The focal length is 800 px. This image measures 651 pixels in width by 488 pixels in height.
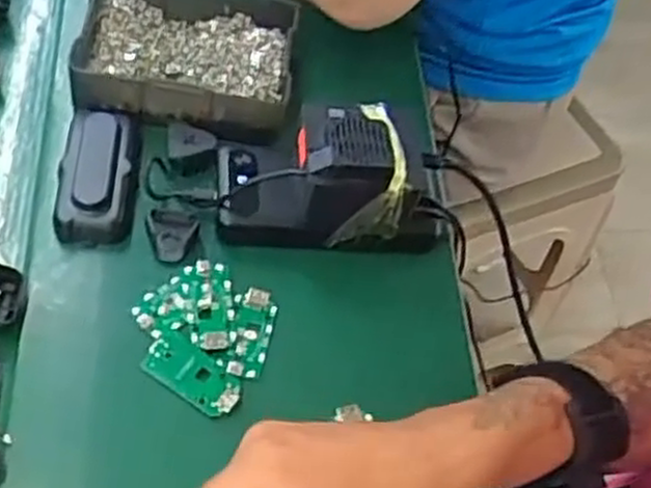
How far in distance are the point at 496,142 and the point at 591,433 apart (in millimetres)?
494

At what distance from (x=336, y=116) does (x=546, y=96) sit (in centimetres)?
37.8

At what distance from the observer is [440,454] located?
1.140 feet

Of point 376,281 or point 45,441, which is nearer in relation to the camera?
point 45,441

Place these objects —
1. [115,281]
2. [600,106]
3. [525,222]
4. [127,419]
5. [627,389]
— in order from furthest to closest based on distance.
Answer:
[600,106], [525,222], [115,281], [127,419], [627,389]

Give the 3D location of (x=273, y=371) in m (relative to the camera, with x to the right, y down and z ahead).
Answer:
(-0.033, 0.082, 0.507)

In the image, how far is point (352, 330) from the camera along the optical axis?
1.764 feet

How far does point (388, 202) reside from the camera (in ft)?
1.740

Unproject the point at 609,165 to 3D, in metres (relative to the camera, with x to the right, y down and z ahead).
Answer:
(0.335, -0.090, 1.020)

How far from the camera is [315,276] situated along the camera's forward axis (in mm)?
560

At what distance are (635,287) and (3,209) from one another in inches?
46.47

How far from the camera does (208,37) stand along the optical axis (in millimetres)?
649

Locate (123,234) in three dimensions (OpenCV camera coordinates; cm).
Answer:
(-13.7, -0.7, 53.1)

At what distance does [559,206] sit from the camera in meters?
1.007

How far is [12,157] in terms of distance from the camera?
1.884 feet

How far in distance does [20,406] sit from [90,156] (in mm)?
184

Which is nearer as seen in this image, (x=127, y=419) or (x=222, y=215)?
(x=127, y=419)

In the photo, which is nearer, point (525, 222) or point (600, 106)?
point (525, 222)

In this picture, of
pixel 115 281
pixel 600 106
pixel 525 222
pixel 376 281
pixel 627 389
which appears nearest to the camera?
pixel 627 389

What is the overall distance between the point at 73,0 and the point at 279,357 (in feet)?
1.189

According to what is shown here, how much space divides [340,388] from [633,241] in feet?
3.761

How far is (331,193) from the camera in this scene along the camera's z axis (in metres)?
0.522

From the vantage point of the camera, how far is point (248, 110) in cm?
59.2
